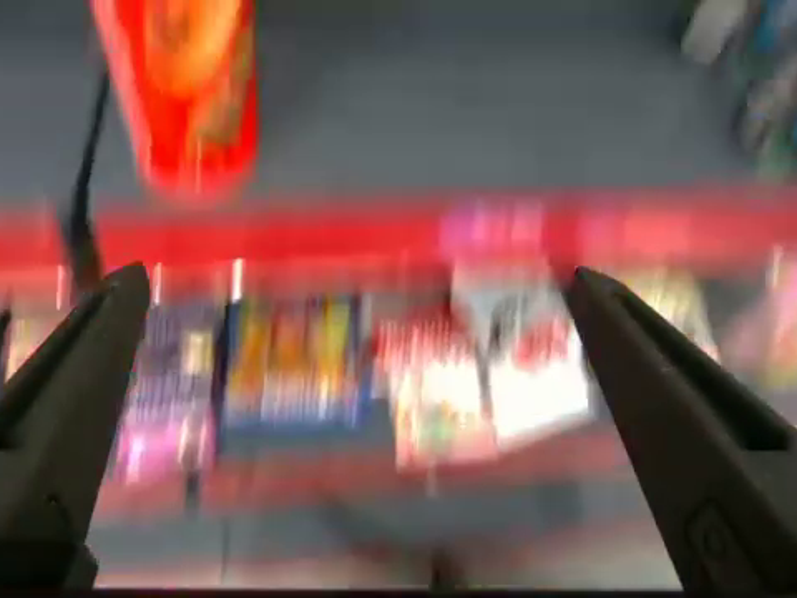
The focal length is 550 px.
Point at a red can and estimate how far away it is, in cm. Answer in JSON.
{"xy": [180, 42], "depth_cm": 20.7}
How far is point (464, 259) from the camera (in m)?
0.285
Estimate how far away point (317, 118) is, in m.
0.325
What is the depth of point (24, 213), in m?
0.269
